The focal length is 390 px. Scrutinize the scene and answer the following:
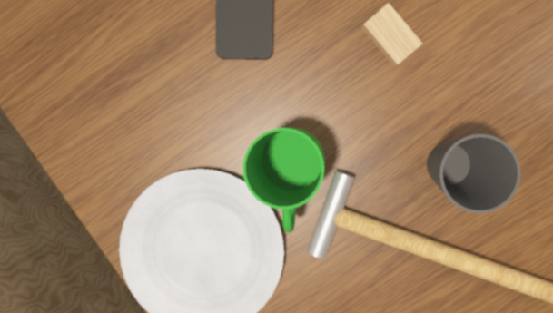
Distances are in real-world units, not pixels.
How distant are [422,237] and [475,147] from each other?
0.433 ft

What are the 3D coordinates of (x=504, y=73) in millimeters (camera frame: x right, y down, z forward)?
(294, -107, 474)

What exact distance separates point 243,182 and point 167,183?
3.95 inches

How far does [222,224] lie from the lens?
1.750 feet

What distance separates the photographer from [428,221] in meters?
0.501

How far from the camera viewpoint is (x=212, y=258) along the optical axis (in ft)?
1.767

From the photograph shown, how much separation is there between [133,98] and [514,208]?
52.4cm

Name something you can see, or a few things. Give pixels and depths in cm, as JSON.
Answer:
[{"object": "block", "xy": [391, 34], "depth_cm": 46.9}, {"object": "plate", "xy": [201, 251], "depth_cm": 54.0}, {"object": "hammer", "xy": [419, 246], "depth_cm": 48.0}]

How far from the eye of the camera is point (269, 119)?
518 millimetres

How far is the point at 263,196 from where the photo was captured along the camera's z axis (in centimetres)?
43.6

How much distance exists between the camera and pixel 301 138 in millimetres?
511

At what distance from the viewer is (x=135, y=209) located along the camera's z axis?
53.3 centimetres

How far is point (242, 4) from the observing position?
1.649 feet

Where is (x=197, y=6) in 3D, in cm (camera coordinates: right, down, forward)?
(-10.3, -19.7, 51.9)

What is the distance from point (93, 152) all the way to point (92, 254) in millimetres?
457
